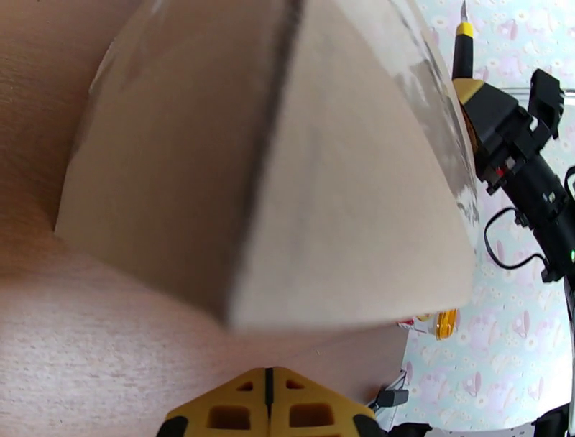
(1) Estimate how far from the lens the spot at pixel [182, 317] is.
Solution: approximately 20.2 cm
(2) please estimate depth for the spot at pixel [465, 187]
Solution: approximately 12.4 cm
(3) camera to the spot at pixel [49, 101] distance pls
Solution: approximately 12.6 cm
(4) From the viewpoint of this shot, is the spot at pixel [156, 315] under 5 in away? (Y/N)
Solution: N
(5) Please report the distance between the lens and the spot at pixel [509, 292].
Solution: approximately 52.9 cm
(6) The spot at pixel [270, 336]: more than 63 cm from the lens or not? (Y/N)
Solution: N
